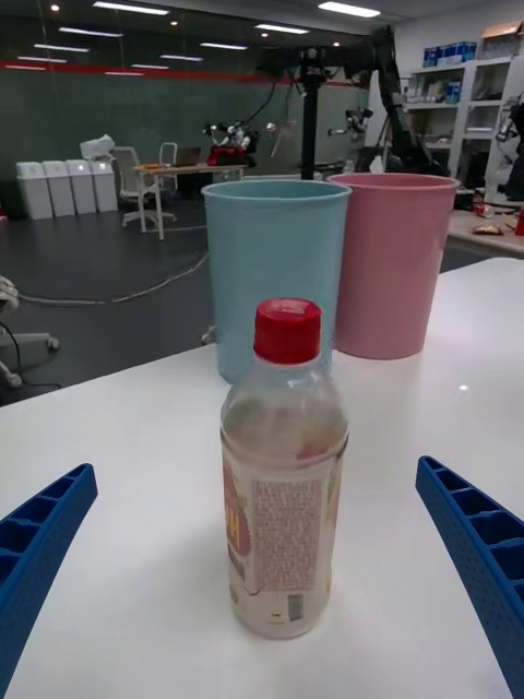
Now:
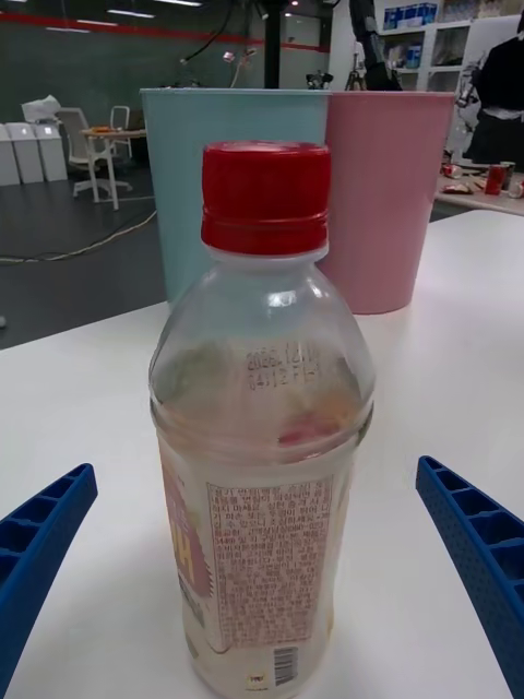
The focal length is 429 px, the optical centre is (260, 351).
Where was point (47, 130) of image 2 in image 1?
[102, 166]
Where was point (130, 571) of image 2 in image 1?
[190, 549]
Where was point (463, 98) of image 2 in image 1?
[502, 133]
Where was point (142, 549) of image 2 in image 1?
[198, 535]
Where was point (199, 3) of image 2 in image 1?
[244, 47]
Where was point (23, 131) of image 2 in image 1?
[80, 167]
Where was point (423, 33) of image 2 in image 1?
[462, 70]
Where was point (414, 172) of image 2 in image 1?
[421, 244]
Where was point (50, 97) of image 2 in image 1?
[106, 136]
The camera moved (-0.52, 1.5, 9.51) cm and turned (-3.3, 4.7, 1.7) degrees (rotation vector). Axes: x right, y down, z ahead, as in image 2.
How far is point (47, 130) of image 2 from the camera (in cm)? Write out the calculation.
Same point in image 1: (102, 166)
Lens distortion: small
Without the rotation = (102, 166) rotated by (3.3, -4.7, -1.7) degrees = (49, 134)
Parallax in y = 134 - 130 = 4 px, too small to triangulate
Depth by eye ≈ 541.4 cm
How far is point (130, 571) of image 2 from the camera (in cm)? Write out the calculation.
Same point in image 1: (190, 549)
Lens distortion: small
Without the rotation = (190, 549) rotated by (3.3, -4.7, -1.7) degrees = (161, 525)
Parallax in y = 525 - 571 = -46 px
Pixels from centre = 525 - 351 = 174 px
Depth = (focal length * move down - pixels from centre * move ahead) / parallax = (429 * 1.5 - 174 * 9.51) / (-46) = (643.5 - 1654.74) / (-46) = -1011.24 / (-46) = 22.0 cm
